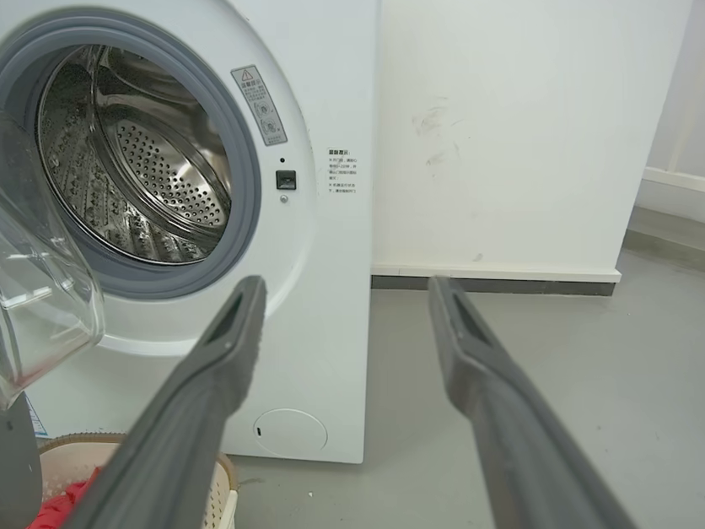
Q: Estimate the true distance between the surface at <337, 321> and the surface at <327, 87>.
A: I get 27.8 centimeters.
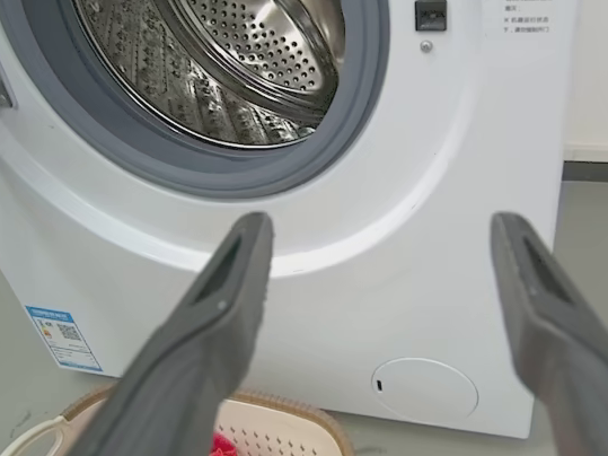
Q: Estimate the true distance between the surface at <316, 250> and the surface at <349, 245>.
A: I get 3.8 centimeters.
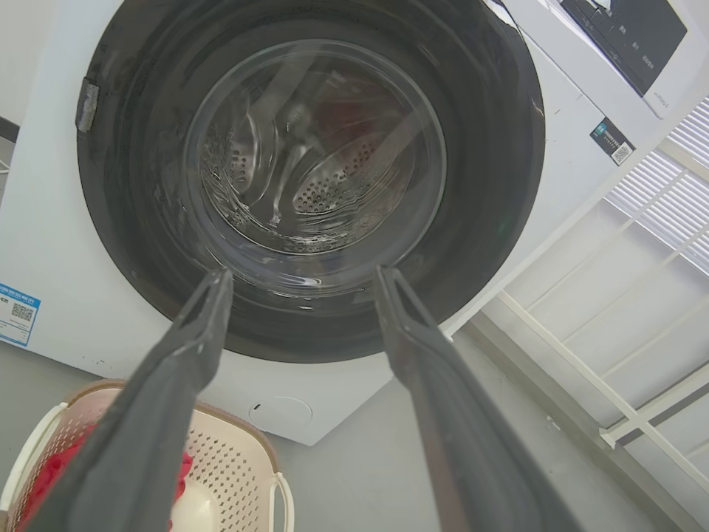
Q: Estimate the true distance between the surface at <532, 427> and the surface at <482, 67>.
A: I get 149.0 centimeters.
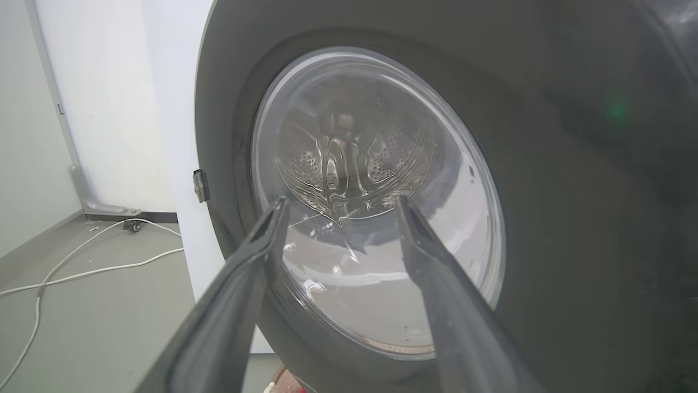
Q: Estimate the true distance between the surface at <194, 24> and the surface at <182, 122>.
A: I get 13.2 centimeters.
